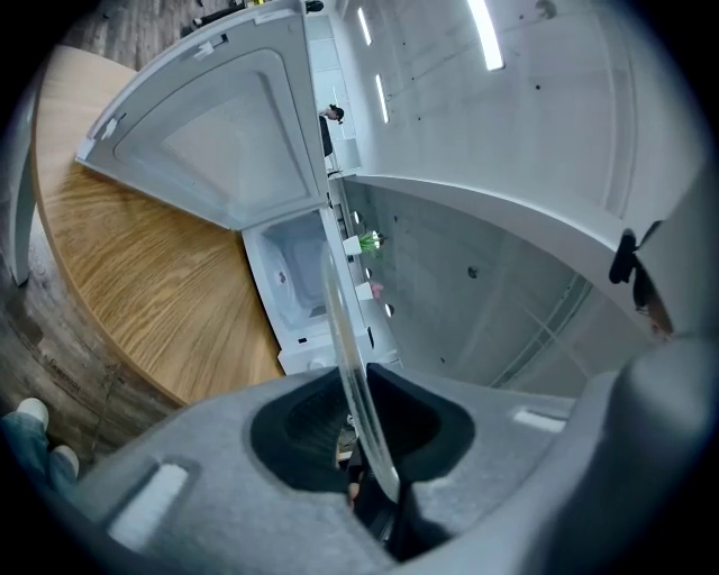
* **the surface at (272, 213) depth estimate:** 345 mm
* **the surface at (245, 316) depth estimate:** 335 mm
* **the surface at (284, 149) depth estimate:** 185 mm
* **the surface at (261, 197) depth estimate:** 276 mm
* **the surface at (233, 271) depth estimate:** 325 mm
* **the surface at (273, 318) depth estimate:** 408 mm
